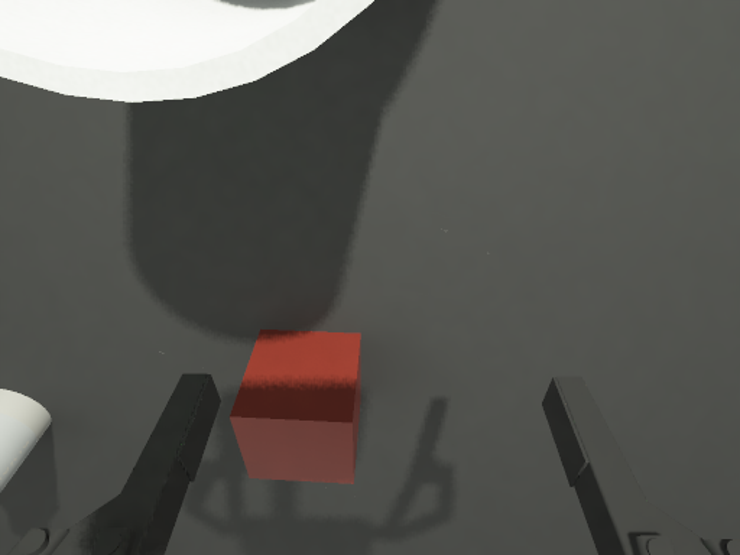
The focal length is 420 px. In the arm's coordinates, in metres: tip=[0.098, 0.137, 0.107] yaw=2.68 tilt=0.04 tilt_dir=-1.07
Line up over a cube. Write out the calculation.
Cube: at (301, 406)
Going straight down, the gripper lands at: (385, 235)
Gap right in the image ≈ -0.037 m
Gap up in the image ≈ -0.061 m
Image right, in the arm's axes = (cos(yaw), sin(yaw)) = (cos(2.68), sin(2.68)) = (-0.895, 0.445)
Image up, in the arm's axes = (-sin(yaw), cos(yaw)) = (-0.445, -0.895)
Move = gap right · image right + gap up · image up = -0.037 · (-0.895, 0.445) + (-0.061) · (-0.445, -0.895) = (0.060, 0.038) m
New position = tip + move = (0.098, 0.137) + (0.060, 0.038) = (0.158, 0.175) m
Length of the move = √(0.060² + 0.038²) = 0.071 m
Lined up to begin with (within 0.02 m)? 0.071 ≥ 0.02, so no
